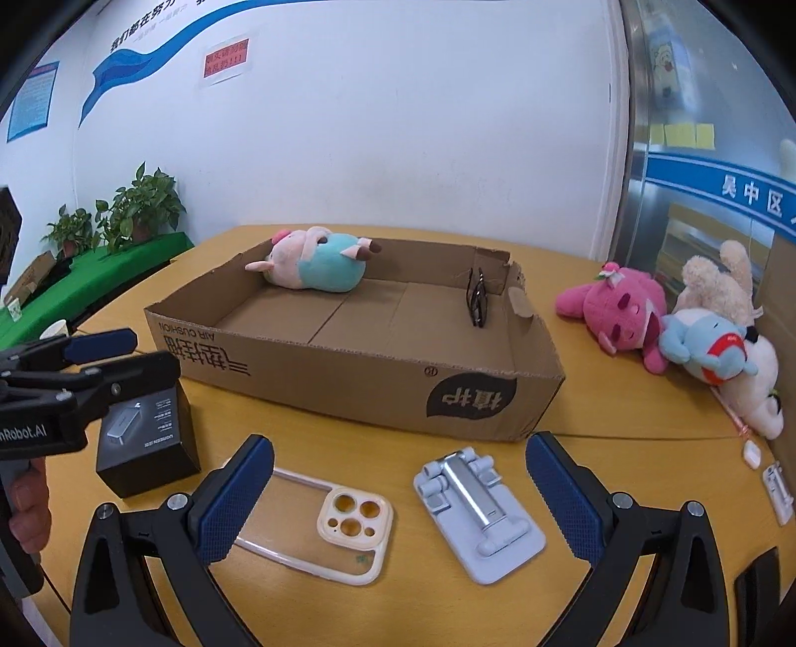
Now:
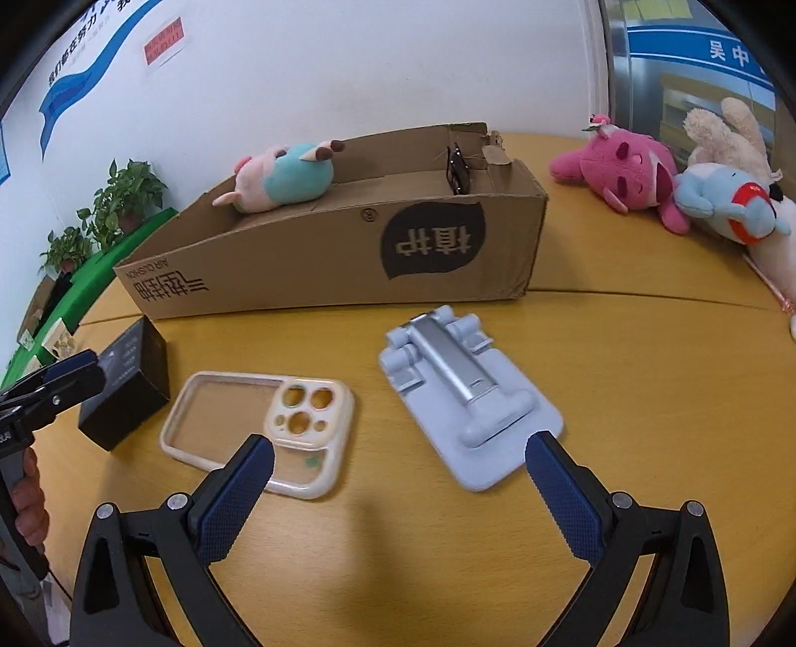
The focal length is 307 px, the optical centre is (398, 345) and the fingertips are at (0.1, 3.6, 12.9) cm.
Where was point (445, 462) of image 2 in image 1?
[463, 564]
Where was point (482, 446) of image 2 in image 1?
[492, 556]
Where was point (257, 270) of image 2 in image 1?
[309, 380]
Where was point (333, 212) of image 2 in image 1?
[399, 361]
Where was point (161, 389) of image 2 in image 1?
[194, 460]
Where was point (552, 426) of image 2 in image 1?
[539, 544]
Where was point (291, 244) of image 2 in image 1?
[352, 372]
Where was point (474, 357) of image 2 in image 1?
[489, 490]
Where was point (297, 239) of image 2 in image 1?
[359, 370]
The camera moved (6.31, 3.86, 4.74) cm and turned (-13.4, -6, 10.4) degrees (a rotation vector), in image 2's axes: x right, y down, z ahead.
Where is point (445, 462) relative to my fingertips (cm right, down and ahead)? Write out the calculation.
Same point in image 1: (463, 564)
Lens distortion: too large to triangulate
Depth by eye ~ 13.9 cm
Right of the camera ~ 2.3 cm
Down from the camera ~ 5.6 cm
From the fingertips = (right, down, depth) - fingertips = (2.3, 5.6, 13.9) - (0.1, 3.6, 12.9) = (2.2, 2.0, 1.0) cm
Between the fingers? no
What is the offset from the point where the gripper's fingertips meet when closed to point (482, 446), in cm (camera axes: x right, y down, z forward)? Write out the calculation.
Same point in image 1: (492, 556)
Lens distortion: too large to triangulate
Depth by eye ~ 13.5 cm
Right of the camera ~ 4.0 cm
Down from the camera ~ 4.8 cm
From the fingertips = (right, down, depth) - fingertips = (4.0, 4.8, 13.5) - (0.1, 3.6, 12.9) = (3.9, 1.2, 0.6) cm
Between the fingers? maybe
